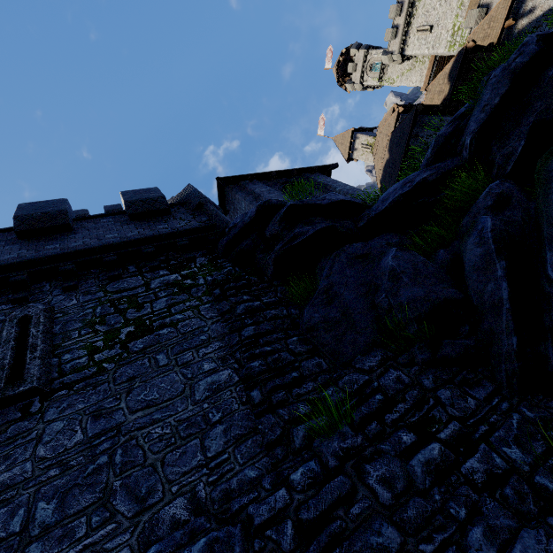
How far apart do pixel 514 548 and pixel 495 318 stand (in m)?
3.01

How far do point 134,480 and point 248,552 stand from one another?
178 cm

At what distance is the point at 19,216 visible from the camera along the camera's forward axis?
847cm

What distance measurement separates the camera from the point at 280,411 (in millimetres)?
4368

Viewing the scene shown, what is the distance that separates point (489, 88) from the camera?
713 centimetres

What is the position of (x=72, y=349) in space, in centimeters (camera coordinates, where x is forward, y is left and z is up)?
(553, 396, -143)

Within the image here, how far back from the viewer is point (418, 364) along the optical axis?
15.6 ft

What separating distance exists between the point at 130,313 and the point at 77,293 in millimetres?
1727

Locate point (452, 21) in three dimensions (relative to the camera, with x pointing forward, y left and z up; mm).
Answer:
(35651, -22226, 32154)

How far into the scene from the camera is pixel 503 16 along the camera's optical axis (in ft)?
54.7

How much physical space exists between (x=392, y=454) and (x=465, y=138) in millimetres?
7653

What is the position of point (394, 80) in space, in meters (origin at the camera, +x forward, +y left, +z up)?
(46.76, -19.47, 32.34)

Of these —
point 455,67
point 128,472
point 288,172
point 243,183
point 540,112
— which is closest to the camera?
point 128,472

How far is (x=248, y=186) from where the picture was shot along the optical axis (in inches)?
534

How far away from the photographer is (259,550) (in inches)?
118

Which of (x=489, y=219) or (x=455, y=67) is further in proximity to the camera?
(x=455, y=67)

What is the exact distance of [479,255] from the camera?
513 centimetres

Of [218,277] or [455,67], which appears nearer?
[218,277]

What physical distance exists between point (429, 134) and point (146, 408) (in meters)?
19.3

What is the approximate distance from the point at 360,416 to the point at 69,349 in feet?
17.9

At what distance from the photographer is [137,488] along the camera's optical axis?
3.69 m

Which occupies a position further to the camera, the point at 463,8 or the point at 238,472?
the point at 463,8

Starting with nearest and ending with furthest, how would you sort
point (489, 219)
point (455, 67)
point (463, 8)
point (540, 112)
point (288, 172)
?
point (489, 219), point (540, 112), point (288, 172), point (455, 67), point (463, 8)
